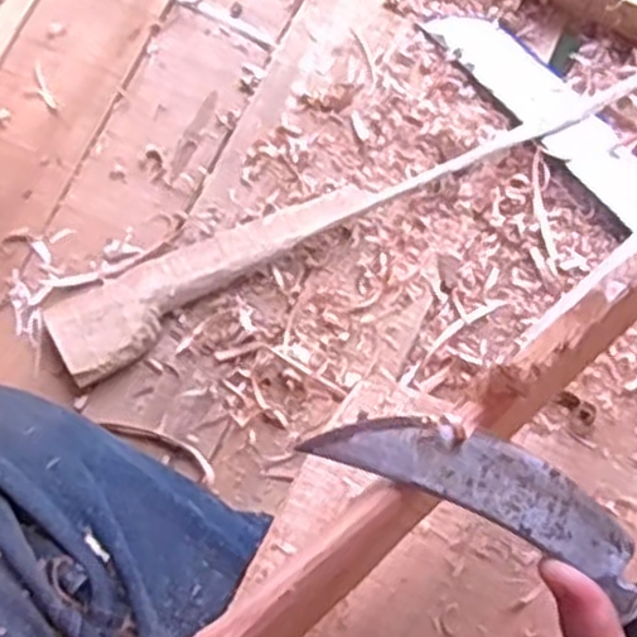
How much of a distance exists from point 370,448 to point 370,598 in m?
0.151

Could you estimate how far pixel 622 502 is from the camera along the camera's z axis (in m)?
0.399

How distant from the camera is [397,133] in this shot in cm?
66.0

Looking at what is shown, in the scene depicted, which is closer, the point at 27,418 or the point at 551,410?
the point at 27,418

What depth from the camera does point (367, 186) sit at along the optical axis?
65.3 centimetres

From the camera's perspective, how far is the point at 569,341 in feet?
0.828

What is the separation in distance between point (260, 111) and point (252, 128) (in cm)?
1.3

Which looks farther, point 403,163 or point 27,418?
point 403,163

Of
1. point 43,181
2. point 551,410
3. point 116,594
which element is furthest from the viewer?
point 43,181

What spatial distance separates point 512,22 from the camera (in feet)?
2.211

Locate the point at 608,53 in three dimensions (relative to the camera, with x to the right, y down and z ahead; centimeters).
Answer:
(20.3, -18.5, 66.5)

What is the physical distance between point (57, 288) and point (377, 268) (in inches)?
8.51

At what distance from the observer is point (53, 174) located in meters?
0.669

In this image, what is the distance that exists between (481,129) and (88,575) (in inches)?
16.52

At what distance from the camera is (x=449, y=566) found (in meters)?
0.392

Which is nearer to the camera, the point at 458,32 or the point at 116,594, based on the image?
the point at 116,594

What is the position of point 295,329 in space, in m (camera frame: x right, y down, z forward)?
(-0.015, 0.008, 0.624)

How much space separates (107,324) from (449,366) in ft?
0.736

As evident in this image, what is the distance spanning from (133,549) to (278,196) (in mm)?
321

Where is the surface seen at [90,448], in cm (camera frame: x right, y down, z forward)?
(-9.8, 5.6, 40.8)

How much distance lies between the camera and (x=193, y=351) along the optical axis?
0.625m

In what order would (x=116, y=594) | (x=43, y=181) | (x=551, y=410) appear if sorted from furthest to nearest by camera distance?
(x=43, y=181) > (x=551, y=410) > (x=116, y=594)

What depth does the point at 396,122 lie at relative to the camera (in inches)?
26.06
